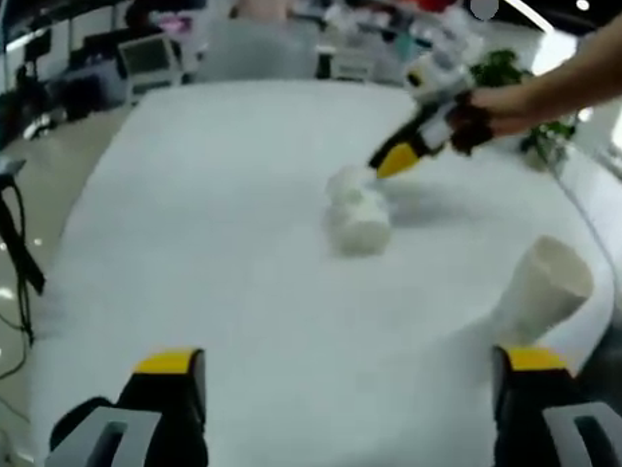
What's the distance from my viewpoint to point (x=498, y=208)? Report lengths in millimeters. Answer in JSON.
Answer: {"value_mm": 432}
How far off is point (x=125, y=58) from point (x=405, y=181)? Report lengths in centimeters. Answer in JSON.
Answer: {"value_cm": 222.4}
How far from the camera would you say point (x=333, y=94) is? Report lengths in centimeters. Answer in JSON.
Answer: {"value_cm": 88.2}
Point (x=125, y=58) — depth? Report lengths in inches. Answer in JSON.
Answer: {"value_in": 58.5}
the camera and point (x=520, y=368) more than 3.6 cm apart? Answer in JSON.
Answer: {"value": true}
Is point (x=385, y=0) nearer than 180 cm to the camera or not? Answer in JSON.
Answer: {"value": false}
